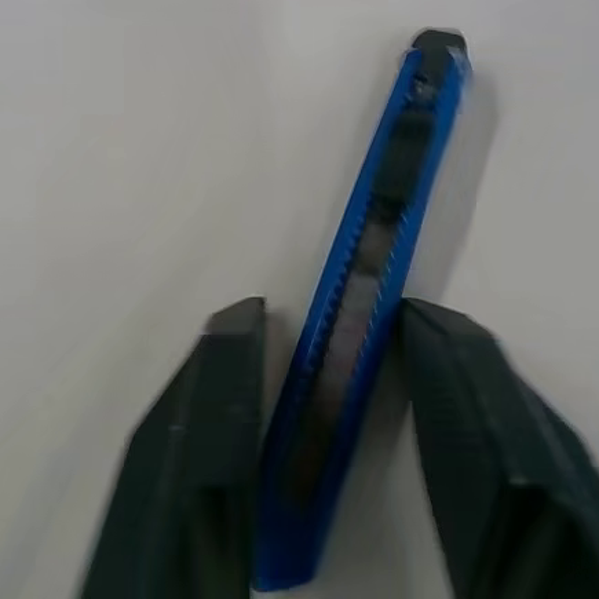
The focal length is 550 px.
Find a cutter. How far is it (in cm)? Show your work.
Position in the image: (376, 282)
Opposite edges: (313, 297), (392, 322)
Size in pixels = sqrt((392 - 313)**2 + (322 - 297)**2) = 83 px
Real size ~ 1.4 cm
Distance = focal length * real size / size in pixels = 550 * 1.4 / 83 = 9.3 cm
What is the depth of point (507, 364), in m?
0.078
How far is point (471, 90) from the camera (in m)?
0.114
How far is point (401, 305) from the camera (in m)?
0.095
